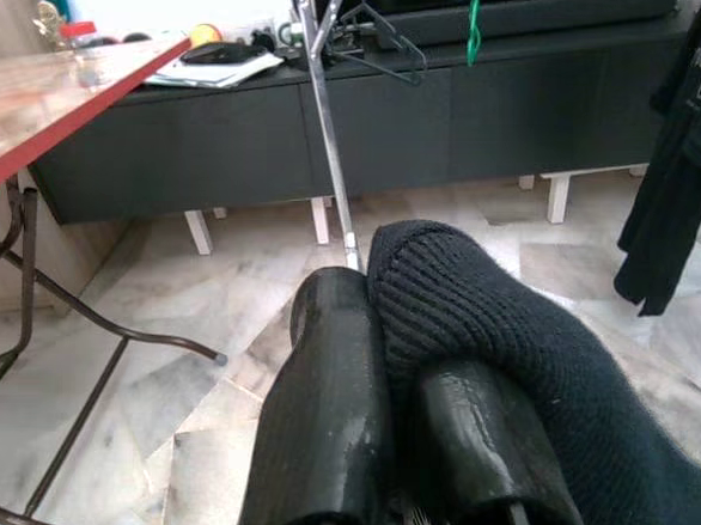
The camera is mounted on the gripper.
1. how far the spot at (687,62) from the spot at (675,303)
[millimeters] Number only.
580
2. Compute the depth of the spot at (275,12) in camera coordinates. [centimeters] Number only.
147.7
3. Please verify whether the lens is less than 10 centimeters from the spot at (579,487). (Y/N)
Y
